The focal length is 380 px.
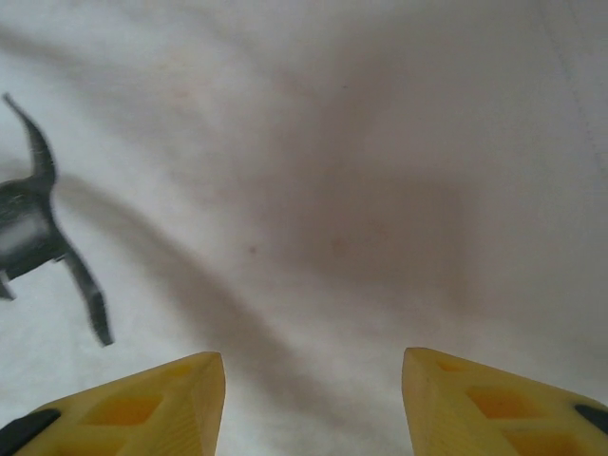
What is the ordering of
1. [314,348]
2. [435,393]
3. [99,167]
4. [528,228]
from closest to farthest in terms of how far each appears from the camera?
[435,393] → [528,228] → [314,348] → [99,167]

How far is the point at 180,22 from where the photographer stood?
0.139m

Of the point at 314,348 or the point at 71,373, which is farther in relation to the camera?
the point at 71,373

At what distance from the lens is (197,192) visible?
139 millimetres

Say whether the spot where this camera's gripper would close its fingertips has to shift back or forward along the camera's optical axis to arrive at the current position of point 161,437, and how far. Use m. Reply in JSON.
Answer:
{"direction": "back", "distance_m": 0.035}

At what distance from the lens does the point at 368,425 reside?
0.121 metres

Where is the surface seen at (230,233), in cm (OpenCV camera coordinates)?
(-2.6, 0.0, 13.5)

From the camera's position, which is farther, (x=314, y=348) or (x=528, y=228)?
(x=314, y=348)

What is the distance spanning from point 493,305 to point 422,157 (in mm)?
48

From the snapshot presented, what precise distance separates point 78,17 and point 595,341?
217 mm

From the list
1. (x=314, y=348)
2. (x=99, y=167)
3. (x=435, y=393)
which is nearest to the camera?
(x=435, y=393)

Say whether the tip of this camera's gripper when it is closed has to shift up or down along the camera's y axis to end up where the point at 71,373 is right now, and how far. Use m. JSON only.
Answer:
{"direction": "down", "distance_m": 0.027}

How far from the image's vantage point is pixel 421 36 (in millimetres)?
112

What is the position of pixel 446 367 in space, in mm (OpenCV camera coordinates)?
(30, 29, 79)

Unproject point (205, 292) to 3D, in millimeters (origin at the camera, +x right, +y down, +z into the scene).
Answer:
(-36, 22, 139)

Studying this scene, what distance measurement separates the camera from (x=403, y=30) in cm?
11.4

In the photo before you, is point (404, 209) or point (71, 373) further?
point (71, 373)

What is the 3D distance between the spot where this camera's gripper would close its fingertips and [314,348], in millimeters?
33

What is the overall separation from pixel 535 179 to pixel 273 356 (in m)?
0.099

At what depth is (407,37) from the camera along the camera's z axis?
0.114 m

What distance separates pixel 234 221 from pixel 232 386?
60mm

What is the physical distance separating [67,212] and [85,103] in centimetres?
4.7

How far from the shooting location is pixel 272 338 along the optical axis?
0.429 ft

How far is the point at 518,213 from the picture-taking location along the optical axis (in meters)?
0.106

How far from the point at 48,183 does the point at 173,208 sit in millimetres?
66

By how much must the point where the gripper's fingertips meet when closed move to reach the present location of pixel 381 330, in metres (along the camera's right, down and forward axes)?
(0.023, -0.003, 0.026)

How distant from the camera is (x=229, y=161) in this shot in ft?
0.440
